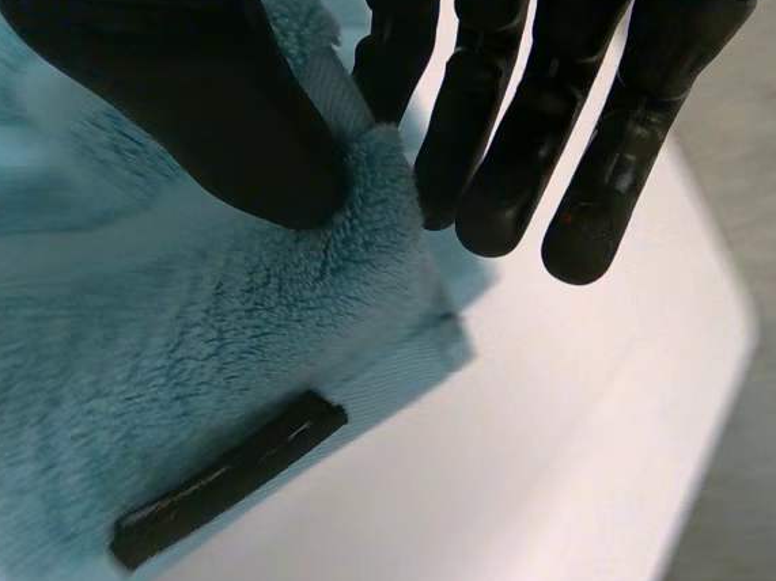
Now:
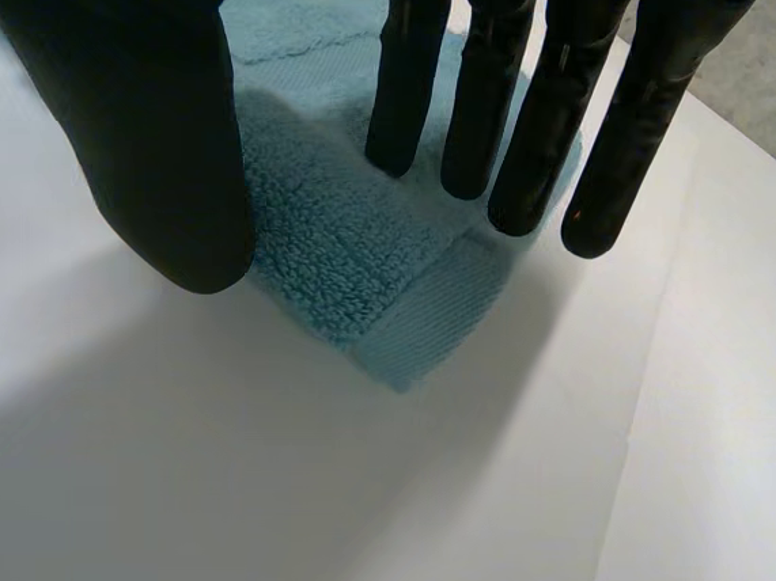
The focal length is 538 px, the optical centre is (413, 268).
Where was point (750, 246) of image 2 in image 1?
[648, 421]
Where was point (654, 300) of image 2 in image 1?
[520, 492]
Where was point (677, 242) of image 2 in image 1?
[576, 426]
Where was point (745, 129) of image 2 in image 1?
[736, 264]
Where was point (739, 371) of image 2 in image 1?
[558, 553]
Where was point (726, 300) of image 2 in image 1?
[586, 486]
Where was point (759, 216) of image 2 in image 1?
[679, 382]
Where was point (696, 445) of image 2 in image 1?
out of view
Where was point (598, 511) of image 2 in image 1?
out of view
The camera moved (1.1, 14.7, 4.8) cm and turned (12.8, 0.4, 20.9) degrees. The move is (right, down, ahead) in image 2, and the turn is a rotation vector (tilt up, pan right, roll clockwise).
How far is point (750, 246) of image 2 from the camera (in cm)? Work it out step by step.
Match in image 1: (648, 421)
Lens distortion: small
With the camera's turn undone = (648, 421) rotated by (-12.8, -0.4, -20.9) degrees = (725, 454)
Shift in y = 454 - 246 = 208 px
Pixels from centre = 454 - 268 = 186 px
Depth = (focal length × move down - pixels from centre × move ahead) / shift = (538 × 14.7 - 186 × 4.8) / 208 = (7908.6 - 892.8) / 208 = 7015.8 / 208 = 33.7 cm
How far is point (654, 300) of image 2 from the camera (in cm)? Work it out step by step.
Match in image 1: (520, 492)
Lens distortion: small
With the camera's turn undone = (520, 492) rotated by (-12.8, -0.4, -20.9) degrees = (633, 584)
Shift in y = 584 - 300 = 284 px
Pixels from centre = 584 - 268 = 316 px
Depth = (focal length × move down - pixels from centre × move ahead) / shift = (538 × 14.7 - 316 × 4.8) / 284 = (7908.6 - 1516.8) / 284 = 6391.8 / 284 = 22.5 cm
